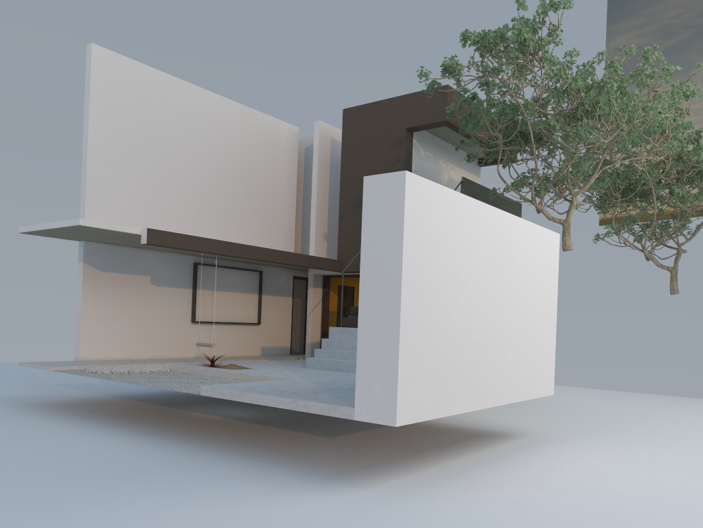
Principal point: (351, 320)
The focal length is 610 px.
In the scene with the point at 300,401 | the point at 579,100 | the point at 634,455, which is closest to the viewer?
the point at 300,401

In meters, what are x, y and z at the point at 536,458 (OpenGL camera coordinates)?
(2.27, -1.69, -7.44)

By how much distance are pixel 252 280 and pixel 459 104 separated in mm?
6135

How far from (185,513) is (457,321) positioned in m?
3.32

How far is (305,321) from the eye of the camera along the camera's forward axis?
15945mm

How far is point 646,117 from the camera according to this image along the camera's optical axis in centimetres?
1028

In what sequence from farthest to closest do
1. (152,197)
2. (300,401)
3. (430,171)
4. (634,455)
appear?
1. (430,171)
2. (152,197)
3. (634,455)
4. (300,401)

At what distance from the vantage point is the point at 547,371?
28.4ft

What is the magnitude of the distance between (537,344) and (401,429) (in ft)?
7.78

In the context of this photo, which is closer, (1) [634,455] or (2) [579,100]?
(1) [634,455]

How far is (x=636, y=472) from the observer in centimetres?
691

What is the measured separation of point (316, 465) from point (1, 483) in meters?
3.04

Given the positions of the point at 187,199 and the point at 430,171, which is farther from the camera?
the point at 430,171

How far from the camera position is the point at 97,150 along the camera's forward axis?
11204 millimetres

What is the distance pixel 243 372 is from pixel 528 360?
4.21 meters

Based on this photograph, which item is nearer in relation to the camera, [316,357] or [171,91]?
[316,357]

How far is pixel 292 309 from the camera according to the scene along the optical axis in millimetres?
15517

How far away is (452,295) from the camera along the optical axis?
6349mm

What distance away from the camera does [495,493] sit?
582 cm

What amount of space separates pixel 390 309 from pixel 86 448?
404cm

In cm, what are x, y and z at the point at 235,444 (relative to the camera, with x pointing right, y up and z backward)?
(-145, -154, -761)

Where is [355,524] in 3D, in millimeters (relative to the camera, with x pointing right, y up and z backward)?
(35, -1593, -4768)

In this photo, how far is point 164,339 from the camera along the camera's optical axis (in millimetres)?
12476
